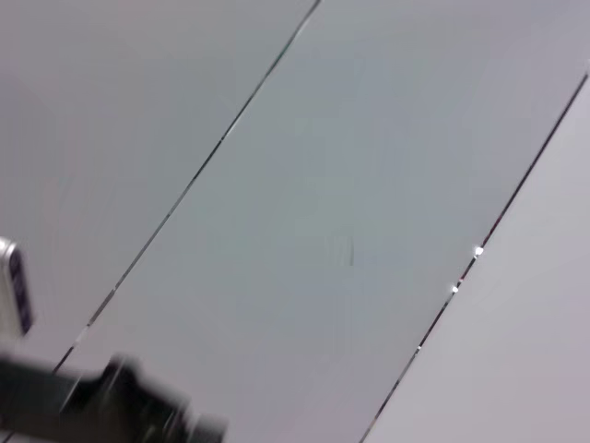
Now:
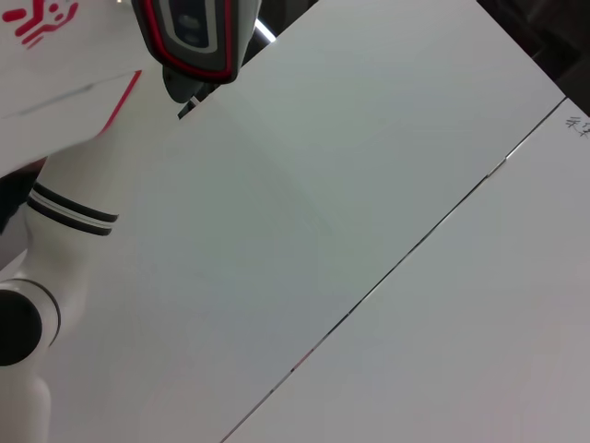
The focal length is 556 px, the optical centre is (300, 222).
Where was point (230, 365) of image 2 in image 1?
[142, 145]
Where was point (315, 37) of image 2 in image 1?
out of view
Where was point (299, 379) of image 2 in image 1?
[227, 150]
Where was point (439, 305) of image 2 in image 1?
[367, 44]
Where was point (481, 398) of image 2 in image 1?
[418, 138]
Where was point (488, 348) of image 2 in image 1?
[421, 85]
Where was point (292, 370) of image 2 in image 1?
[218, 141]
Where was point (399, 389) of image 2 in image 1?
[337, 143]
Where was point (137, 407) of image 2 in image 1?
[37, 212]
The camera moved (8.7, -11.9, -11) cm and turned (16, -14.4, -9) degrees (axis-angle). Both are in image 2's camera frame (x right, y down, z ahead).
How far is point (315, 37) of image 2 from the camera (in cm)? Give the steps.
In image 1: out of view, so can't triangulate
Depth ≈ 93.5 cm
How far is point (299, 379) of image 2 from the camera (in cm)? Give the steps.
In image 1: (227, 150)
Lens distortion: small
With the camera's turn undone = (227, 150) rotated by (-16, 14.4, 9) degrees = (368, 307)
Shift in y = 307 - 379 = -72 px
Pixels from centre = 307 - 222 = 85 px
Depth = (focal length · move down - pixels from centre · move ahead) / shift = (556 · (-11.9) - 85 · (-11)) / (-72) = (-6616.4 - (-935)) / (-72) = -5681.4 / (-72) = 78.9 cm
